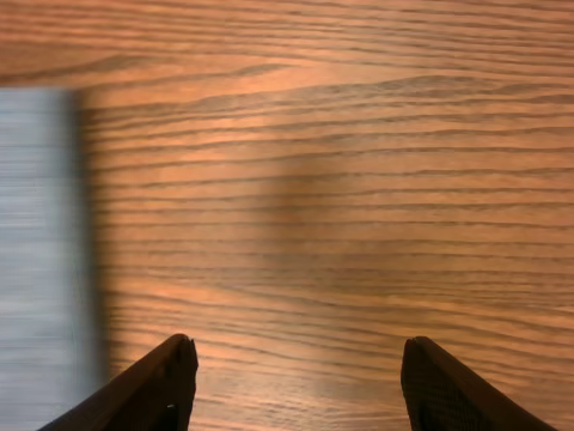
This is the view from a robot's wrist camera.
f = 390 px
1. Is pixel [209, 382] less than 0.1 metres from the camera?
no
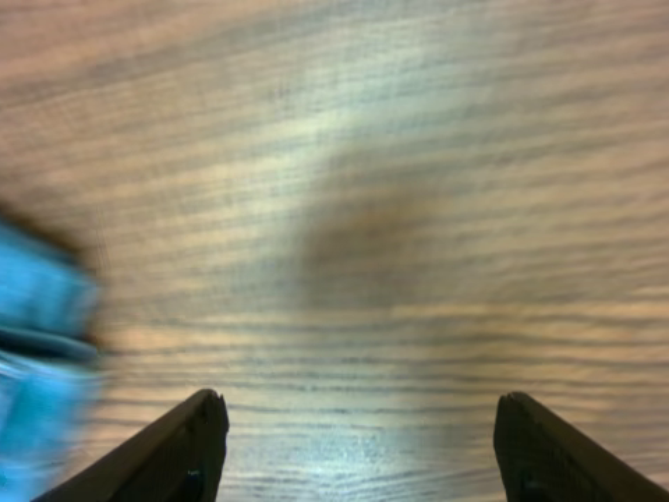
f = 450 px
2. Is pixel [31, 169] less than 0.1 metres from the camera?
no
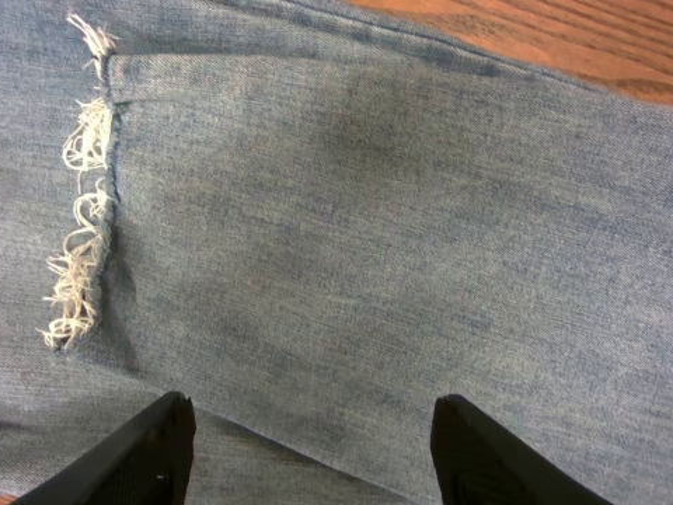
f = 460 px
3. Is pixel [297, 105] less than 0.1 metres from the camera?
no
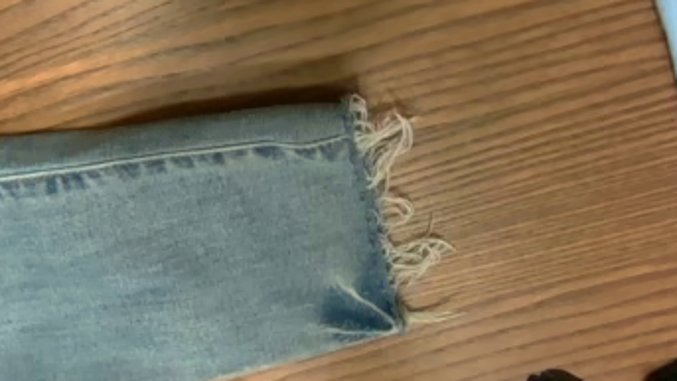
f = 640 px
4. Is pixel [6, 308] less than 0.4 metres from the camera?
yes
